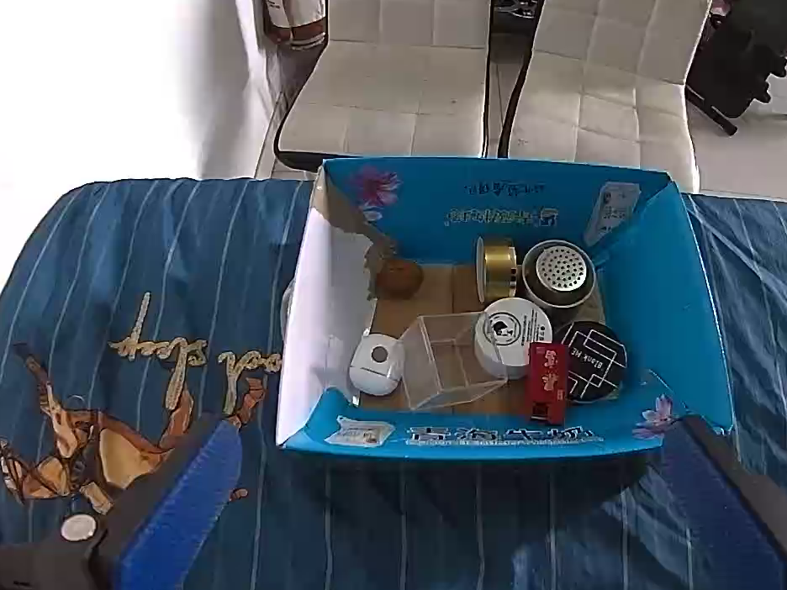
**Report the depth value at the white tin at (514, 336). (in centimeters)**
45.7 cm

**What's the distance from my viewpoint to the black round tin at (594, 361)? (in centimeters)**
45.1 cm

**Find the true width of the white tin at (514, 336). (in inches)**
2.9 in

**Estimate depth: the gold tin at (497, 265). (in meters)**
0.463 m

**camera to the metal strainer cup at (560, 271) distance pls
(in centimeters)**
46.3 cm

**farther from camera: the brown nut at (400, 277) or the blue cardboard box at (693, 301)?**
The brown nut

